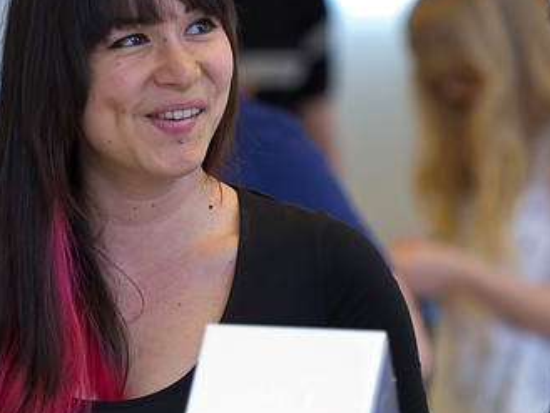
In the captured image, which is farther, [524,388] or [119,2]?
[524,388]

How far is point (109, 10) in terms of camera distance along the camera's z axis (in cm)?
340

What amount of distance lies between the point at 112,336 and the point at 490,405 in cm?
342

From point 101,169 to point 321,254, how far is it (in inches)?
9.6

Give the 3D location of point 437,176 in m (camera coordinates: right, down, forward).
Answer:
(0.33, -0.06, 7.19)

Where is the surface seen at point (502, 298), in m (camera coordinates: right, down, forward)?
(0.41, 0.17, 6.50)

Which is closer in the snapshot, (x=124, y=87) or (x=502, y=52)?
(x=124, y=87)

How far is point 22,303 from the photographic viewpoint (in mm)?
3393

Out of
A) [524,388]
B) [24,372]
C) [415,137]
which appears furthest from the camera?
[415,137]

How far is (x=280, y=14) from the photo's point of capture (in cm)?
891

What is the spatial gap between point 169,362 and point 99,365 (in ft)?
0.23

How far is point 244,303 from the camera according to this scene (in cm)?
342

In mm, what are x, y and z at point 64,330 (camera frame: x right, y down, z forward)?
(-198, 116, 3375)

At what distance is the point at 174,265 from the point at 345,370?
76 cm

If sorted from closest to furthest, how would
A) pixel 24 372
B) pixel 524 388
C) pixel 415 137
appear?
1. pixel 24 372
2. pixel 524 388
3. pixel 415 137

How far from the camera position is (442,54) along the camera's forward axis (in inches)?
283

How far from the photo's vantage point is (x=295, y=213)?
3.60 m

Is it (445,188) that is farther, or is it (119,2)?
(445,188)

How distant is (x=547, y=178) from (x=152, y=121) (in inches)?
131

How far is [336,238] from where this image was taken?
352cm

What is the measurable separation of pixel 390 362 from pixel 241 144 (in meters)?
1.33

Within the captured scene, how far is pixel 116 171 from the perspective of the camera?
3.54 metres

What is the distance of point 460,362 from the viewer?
690 cm
